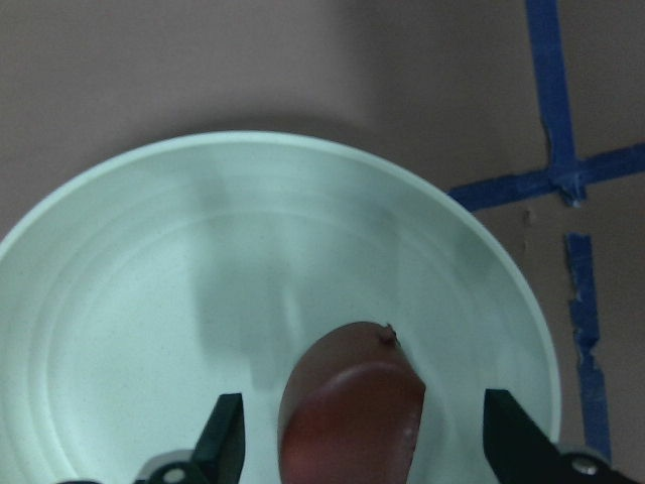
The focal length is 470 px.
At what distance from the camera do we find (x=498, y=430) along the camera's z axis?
0.137m

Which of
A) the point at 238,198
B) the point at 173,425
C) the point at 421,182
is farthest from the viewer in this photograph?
the point at 173,425

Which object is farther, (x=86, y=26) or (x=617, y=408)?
(x=617, y=408)

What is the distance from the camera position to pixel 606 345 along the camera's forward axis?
0.583 feet

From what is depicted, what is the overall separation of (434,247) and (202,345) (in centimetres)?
9.0

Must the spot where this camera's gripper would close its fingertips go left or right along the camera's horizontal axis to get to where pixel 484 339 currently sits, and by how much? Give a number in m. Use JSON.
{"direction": "right", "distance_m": 0.043}

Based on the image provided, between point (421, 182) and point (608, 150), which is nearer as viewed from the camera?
point (421, 182)

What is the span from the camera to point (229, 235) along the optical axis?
15.9 centimetres

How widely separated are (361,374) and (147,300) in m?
0.080

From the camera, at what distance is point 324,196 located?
0.152 m

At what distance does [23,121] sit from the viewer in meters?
0.156

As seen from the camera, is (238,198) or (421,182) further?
(238,198)

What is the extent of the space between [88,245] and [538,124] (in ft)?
0.509

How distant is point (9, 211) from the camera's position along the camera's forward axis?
16.3 centimetres

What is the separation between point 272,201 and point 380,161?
1.64 inches

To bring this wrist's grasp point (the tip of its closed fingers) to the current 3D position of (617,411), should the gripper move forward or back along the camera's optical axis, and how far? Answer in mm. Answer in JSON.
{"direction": "forward", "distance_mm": 24}

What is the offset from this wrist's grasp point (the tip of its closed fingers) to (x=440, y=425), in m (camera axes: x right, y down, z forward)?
(0.031, 0.011, 0.016)

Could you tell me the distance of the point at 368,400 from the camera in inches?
5.32

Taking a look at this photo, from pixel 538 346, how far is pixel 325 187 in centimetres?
8.5

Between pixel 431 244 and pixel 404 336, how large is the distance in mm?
38

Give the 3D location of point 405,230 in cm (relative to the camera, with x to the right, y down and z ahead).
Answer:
(2.6, -0.4, 15.3)

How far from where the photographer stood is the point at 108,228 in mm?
151

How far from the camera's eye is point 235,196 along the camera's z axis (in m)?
0.153

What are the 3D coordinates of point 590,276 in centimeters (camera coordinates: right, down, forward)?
(9.7, 1.2, 17.1)

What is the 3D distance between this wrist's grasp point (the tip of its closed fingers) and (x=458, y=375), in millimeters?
39

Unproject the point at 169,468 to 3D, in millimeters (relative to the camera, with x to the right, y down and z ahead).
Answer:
(-35, 50, 105)

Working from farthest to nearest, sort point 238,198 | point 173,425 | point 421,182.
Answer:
point 173,425, point 238,198, point 421,182
